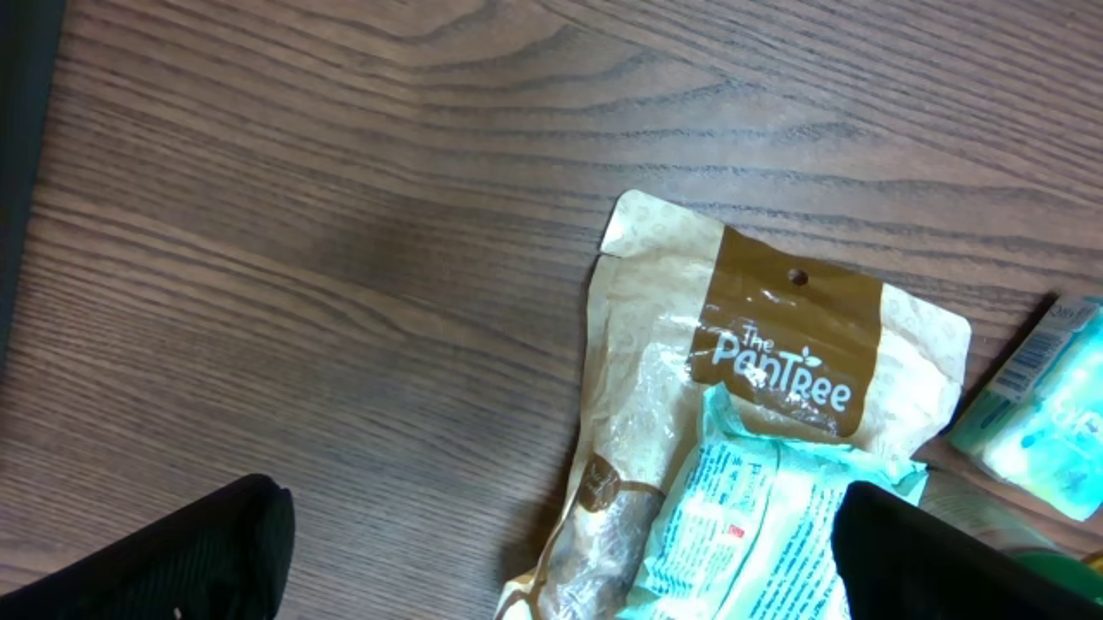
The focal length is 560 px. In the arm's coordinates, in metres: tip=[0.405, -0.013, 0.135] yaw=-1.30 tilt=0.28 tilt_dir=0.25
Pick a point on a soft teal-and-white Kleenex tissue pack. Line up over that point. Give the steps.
Soft teal-and-white Kleenex tissue pack: at (1028, 431)
Where the gripper would land: (549, 333)
Error right in the image ≈ 0.183 m
Error up in the image ≈ -0.031 m
Image right, in the arm's axes = (cos(yaw), sin(yaw)) = (cos(-1.30), sin(-1.30)) = (0.267, -0.964)
Image up, in the arm's axes = (-sin(yaw), cos(yaw)) = (0.964, 0.267)
Move = error right × image right + error up × image up = 0.183 × (0.267, -0.964) + (-0.031) × (0.964, 0.267) = (0.019, -0.185) m
New position = tip + move = (0.405, -0.013) + (0.019, -0.185) = (0.424, -0.198) m
Length of the move = √(0.019² + (-0.185)²) = 0.186 m
Lined up already (within 0.02 m)? 0.186 ≥ 0.02, so no
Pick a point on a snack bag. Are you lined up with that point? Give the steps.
Snack bag: at (833, 353)
Where the gripper would land: (549, 333)
Error right in the image ≈ 0.106 m
Error up in the image ≈ -0.002 m
Image right, in the arm's axes = (cos(yaw), sin(yaw)) = (cos(-1.30), sin(-1.30)) = (0.267, -0.964)
Image up, in the arm's axes = (-sin(yaw), cos(yaw)) = (0.964, 0.267)
Move = error right × image right + error up × image up = 0.106 × (0.267, -0.964) + (-0.002) × (0.964, 0.267) = (0.026, -0.103) m
New position = tip + move = (0.405, -0.013) + (0.026, -0.103) = (0.431, -0.116) m
Length of the move = √(0.026² + (-0.103)²) = 0.106 m
Lined up (within 0.02 m)? 0.106 ≥ 0.02, so no
